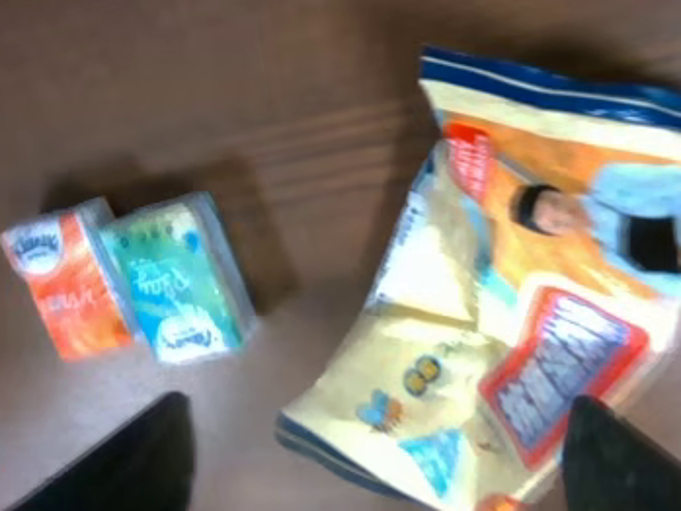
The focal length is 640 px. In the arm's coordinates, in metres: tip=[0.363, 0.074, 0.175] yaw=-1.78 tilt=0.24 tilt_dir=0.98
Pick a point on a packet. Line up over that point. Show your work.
Packet: pixel (590, 186)
Where the gripper would land: (462, 177)
Gap right in the image ≈ 0.041 m
Gap up in the image ≈ -0.001 m
Image right, in the arm's axes = (cos(yaw), sin(yaw)) = (cos(-1.78), sin(-1.78)) = (-0.208, -0.978)
Image up, in the arm's axes = (-sin(yaw), cos(yaw)) = (0.978, -0.208)
Move = gap right × image right + gap up × image up = 0.041 × (-0.208, -0.978) + (-0.001) × (0.978, -0.208) = (-0.010, -0.040) m
Goal = tip + move = (0.363, 0.074) + (-0.010, -0.040) = (0.353, 0.034) m
Length of the move = √((-0.010)² + (-0.040)²) = 0.041 m
Lined up before the move (within 0.02 m)? 0.041 ≥ 0.02, so no
